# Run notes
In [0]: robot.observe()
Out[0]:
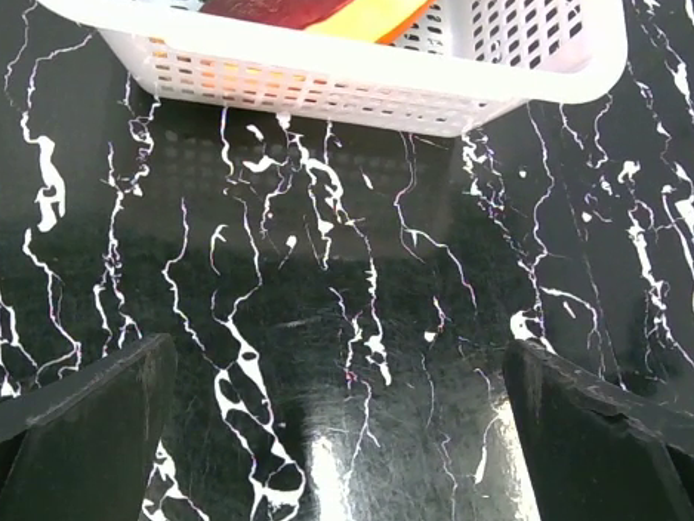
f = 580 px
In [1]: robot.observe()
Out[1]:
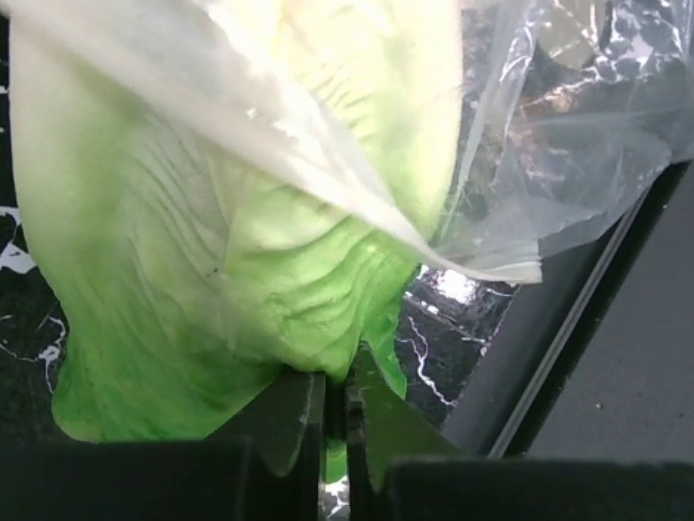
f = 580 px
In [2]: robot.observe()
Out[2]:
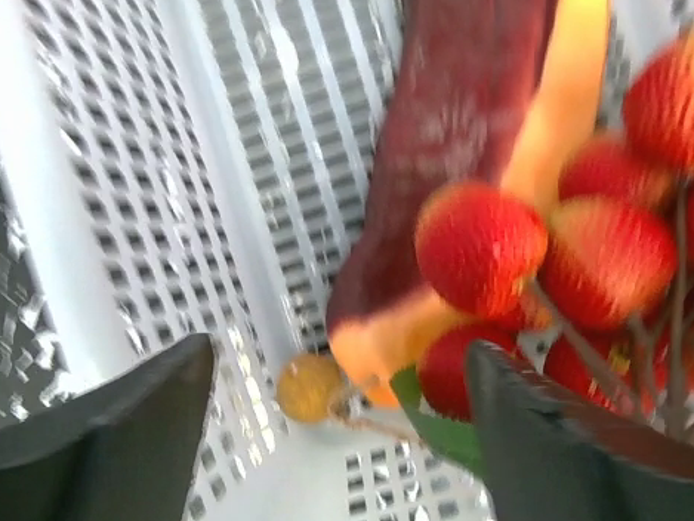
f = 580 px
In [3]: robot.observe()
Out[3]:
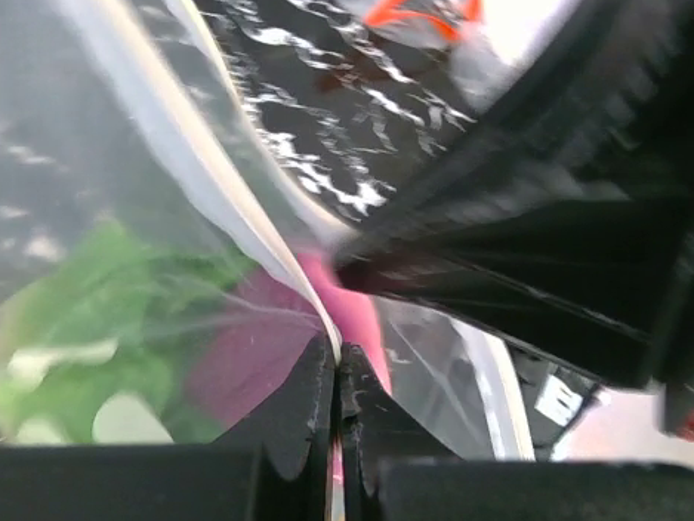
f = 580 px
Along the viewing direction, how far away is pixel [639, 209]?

89 mm

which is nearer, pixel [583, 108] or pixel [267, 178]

pixel [583, 108]

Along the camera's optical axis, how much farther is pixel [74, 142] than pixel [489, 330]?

203 mm

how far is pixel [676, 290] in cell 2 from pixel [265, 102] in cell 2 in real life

179 mm

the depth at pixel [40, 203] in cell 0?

287 mm

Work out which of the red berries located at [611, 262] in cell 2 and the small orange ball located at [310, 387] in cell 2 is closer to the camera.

the red berries

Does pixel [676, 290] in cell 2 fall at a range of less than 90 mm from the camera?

no

